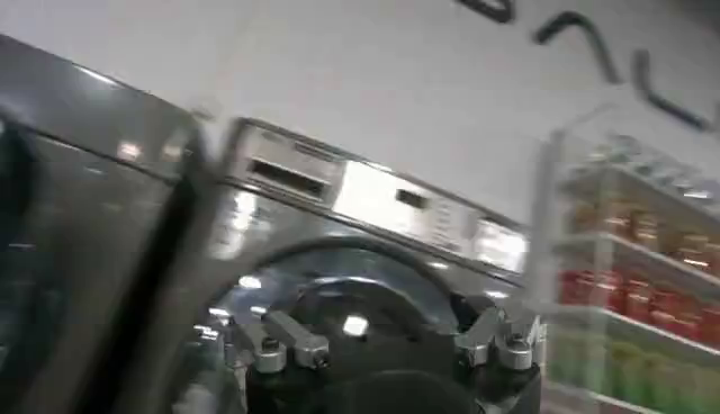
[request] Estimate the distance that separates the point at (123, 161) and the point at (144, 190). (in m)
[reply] About 0.069 m apart.
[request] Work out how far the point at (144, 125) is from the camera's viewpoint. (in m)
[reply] I'd estimate 0.680 m.
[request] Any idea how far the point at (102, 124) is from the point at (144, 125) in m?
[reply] Around 0.070 m.
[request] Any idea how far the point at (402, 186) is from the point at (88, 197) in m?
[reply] Somewhere around 0.566 m.
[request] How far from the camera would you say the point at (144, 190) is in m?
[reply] That's 0.649 m.
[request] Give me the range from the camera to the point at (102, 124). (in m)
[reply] 0.664 m from the camera.
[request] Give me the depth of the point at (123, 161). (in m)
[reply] That's 0.655 m.
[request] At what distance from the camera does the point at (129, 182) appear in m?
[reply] That's 0.647 m.
